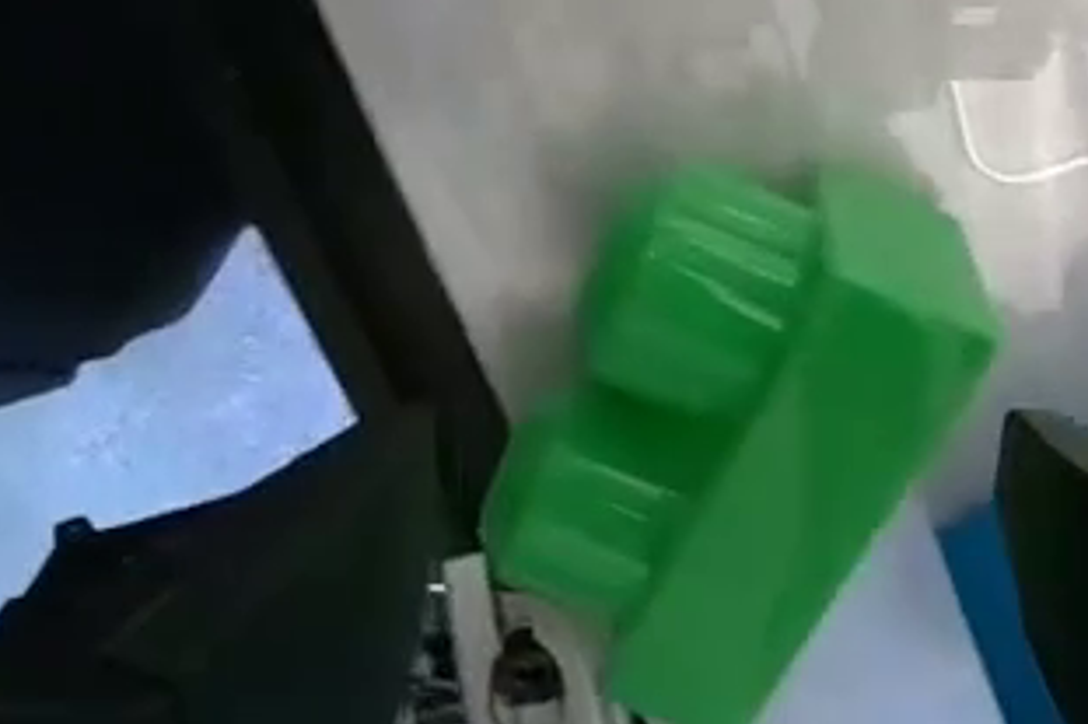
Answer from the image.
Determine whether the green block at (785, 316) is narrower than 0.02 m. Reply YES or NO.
NO
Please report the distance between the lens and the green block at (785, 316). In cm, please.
roughly 11.5 cm
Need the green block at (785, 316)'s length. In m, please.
roughly 0.062 m
